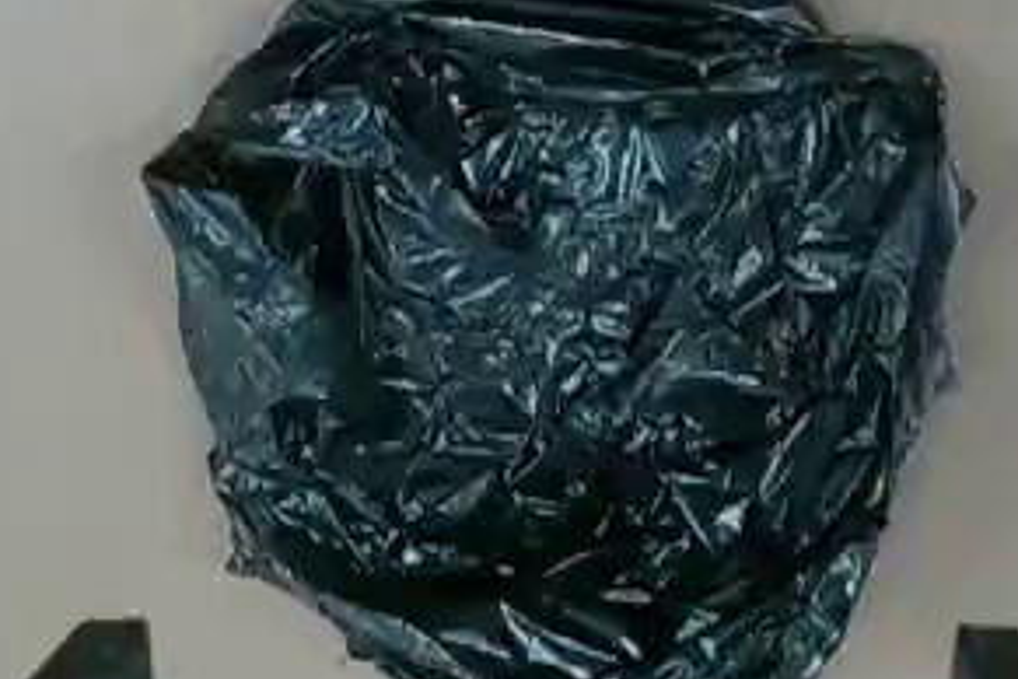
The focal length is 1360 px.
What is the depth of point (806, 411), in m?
0.610
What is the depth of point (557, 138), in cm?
56.3
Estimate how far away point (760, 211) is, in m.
0.586
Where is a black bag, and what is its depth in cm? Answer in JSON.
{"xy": [561, 239], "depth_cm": 58.6}
